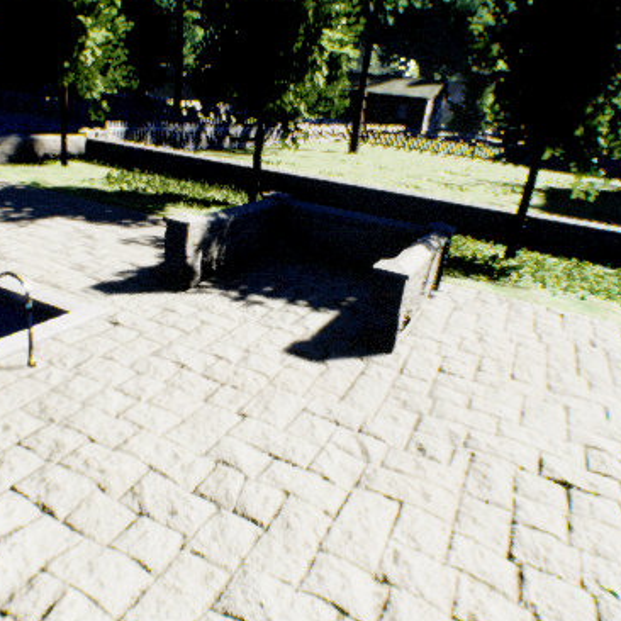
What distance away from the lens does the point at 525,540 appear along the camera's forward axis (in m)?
4.29

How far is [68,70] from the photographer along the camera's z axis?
15.0 meters

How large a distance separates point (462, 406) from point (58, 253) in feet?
22.0

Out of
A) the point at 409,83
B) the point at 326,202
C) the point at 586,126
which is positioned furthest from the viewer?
the point at 409,83

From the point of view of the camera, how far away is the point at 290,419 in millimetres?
5236

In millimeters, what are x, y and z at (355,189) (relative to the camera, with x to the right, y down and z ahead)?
(1184, -3437, 15346)

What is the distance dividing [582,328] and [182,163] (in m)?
12.8

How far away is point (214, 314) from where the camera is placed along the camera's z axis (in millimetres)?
7293

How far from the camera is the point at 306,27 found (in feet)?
39.2

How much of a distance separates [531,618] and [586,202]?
24.2m

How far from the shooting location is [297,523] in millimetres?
4009

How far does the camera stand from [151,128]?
21704 millimetres

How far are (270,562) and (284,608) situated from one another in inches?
13.3

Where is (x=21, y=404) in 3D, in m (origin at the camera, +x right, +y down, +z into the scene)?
(-2.64, 0.85, 4.70)

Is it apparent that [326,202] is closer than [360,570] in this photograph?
No

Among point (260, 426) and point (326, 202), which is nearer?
point (260, 426)

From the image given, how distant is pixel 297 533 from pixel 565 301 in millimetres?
8020

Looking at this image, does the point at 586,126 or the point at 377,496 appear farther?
the point at 586,126

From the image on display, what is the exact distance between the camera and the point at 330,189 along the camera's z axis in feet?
51.2

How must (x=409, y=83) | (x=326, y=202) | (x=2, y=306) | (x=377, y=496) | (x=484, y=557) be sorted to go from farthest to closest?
(x=409, y=83)
(x=326, y=202)
(x=2, y=306)
(x=377, y=496)
(x=484, y=557)

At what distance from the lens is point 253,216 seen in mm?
9455

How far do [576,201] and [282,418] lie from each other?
914 inches

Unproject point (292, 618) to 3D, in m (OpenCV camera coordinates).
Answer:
(-0.13, 1.81, 3.29)
